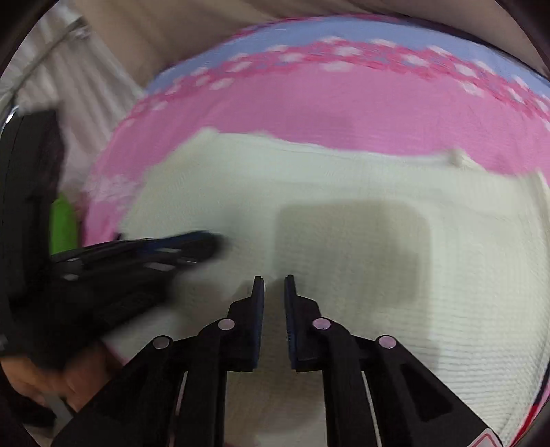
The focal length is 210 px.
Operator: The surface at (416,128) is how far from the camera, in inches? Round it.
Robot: 6 inches
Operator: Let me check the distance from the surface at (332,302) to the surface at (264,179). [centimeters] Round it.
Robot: 12 centimeters
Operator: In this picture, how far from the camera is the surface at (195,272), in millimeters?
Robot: 174 millimeters
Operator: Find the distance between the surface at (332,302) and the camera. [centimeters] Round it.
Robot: 13 centimeters
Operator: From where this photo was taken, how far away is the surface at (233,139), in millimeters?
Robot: 218 millimeters
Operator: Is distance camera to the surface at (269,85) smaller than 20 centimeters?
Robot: No
